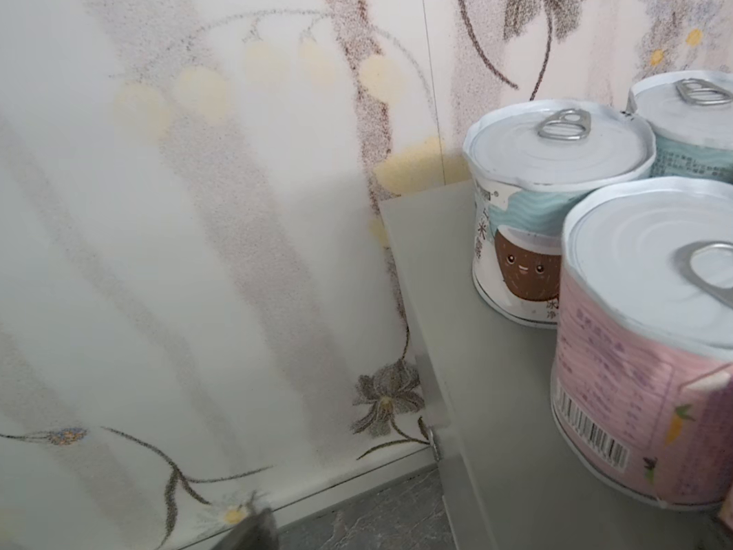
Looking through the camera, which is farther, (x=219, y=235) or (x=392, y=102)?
(x=219, y=235)

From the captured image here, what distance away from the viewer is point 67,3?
0.304 m

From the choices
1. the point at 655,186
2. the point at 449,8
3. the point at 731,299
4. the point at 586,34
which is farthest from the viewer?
the point at 586,34

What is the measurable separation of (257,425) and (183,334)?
125mm

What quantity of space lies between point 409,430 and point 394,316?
16.4cm

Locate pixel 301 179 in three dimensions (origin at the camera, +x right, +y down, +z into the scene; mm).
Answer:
(-45, -70, 381)

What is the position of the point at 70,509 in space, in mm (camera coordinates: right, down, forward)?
(-259, 201, 508)

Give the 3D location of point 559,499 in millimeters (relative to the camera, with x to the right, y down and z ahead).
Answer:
(58, 63, 129)

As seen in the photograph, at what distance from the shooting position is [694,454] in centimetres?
10.1

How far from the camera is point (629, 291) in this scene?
0.330 ft

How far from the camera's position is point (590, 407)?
12.0 centimetres

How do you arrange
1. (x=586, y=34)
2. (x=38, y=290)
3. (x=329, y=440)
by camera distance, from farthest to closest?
1. (x=329, y=440)
2. (x=38, y=290)
3. (x=586, y=34)

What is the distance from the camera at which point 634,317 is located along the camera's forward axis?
0.309 feet

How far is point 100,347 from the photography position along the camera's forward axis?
42.5 cm

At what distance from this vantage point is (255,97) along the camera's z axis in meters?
0.344

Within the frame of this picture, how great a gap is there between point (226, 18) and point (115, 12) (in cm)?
5.7

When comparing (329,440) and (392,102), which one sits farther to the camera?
(329,440)

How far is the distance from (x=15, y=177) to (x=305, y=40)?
0.195m

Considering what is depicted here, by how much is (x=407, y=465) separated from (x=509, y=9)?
459 mm

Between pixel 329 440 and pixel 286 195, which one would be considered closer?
pixel 286 195

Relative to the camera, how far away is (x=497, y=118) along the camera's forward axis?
0.188 meters

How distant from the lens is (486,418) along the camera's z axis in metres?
0.156

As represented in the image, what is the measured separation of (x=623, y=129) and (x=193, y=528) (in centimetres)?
57.2
